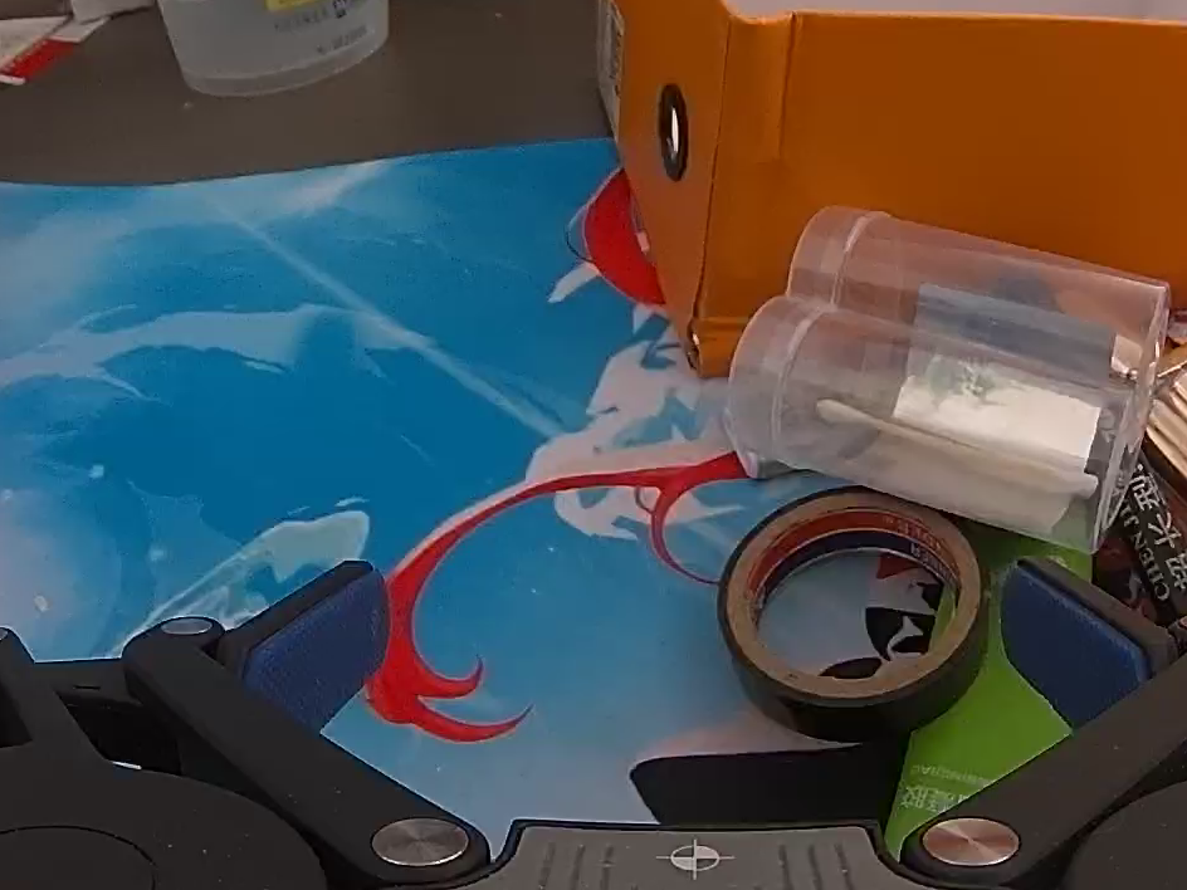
Q: What's the grasp width for the tape roll at [895, 700]? No need to be exact. Don't use digits.
A: five centimetres
Q: closer to camera: the orange box at [1090, 64] or the tape roll at [895, 700]?
A: the tape roll
